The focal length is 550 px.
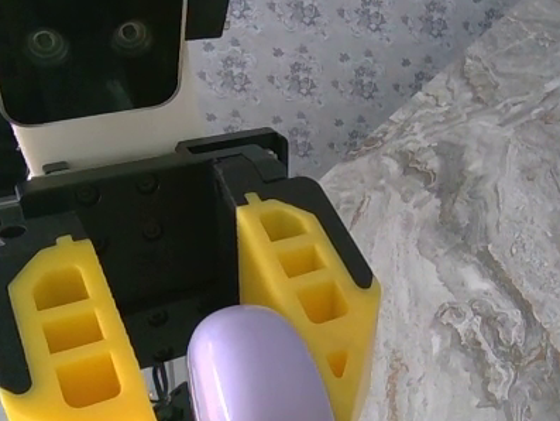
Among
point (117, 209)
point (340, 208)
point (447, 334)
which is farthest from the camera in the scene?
point (340, 208)

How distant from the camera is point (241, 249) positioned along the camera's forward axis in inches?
5.61

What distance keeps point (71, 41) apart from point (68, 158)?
4.1 centimetres

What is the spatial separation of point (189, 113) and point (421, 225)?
16.83 inches

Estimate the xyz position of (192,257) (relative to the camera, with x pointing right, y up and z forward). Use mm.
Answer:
(-26, -14, 165)

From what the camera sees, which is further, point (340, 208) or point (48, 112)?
point (340, 208)

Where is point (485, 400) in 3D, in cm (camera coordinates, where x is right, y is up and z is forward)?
(14.9, -13.7, 39.0)

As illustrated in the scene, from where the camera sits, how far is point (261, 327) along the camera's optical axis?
9.4cm

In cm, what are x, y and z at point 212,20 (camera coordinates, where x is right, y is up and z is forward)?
(-1.7, 4.8, 14.2)

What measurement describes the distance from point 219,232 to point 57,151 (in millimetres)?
50

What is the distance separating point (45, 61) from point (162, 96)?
29 mm

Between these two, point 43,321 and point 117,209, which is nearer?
point 43,321

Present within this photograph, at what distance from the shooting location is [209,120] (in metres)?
0.72

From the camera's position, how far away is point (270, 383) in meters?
0.09

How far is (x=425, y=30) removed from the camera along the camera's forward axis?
2.383ft

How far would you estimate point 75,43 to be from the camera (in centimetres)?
11.9

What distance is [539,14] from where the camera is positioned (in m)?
0.63

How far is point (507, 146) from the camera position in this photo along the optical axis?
0.54 m

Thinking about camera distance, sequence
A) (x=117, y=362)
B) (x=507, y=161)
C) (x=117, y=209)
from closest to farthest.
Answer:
(x=117, y=362), (x=117, y=209), (x=507, y=161)

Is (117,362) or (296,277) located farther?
(296,277)

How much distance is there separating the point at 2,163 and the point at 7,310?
0.09 m

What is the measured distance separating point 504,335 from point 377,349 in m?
0.11

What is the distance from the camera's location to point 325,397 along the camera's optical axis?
0.284ft
